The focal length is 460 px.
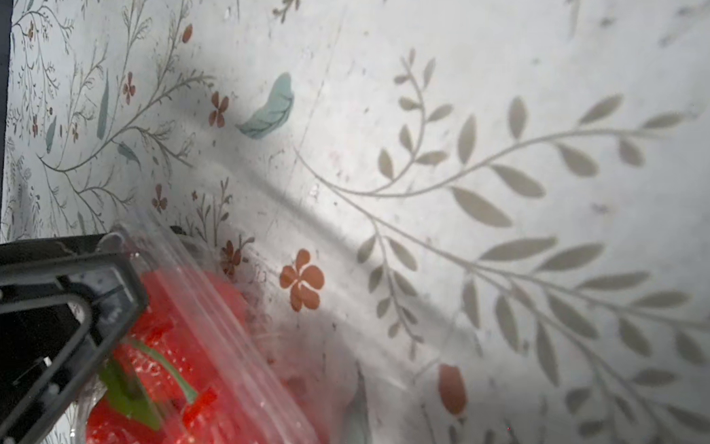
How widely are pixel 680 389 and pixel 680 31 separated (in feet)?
0.158

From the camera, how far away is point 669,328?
7.7 cm

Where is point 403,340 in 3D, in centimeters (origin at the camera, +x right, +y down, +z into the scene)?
(1.0, 2.5, 10.6)

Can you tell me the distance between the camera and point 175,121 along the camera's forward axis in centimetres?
17.7

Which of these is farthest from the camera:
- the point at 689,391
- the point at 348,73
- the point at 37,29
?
the point at 37,29

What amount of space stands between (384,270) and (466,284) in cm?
2.0

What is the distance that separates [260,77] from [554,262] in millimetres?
96

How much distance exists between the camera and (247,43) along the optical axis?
5.74 inches

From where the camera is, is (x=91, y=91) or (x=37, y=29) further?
(x=37, y=29)

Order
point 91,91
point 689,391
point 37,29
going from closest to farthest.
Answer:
point 689,391 → point 91,91 → point 37,29

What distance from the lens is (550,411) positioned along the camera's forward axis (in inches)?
3.39

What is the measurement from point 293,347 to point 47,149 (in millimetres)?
287

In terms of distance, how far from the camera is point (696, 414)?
2.92 inches

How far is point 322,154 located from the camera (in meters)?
0.123

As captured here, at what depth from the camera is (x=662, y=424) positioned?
7.7cm

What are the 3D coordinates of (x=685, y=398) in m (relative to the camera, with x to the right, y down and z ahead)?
(0.046, 0.024, 0.075)

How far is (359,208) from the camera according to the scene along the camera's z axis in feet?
0.376

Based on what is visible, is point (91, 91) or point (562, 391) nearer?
point (562, 391)

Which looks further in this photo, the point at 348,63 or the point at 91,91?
the point at 91,91

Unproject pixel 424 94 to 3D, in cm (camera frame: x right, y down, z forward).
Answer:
(1.3, -2.5, 10.4)

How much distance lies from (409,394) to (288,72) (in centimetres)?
8.7

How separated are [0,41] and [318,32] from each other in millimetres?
470

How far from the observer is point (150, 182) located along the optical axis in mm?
191
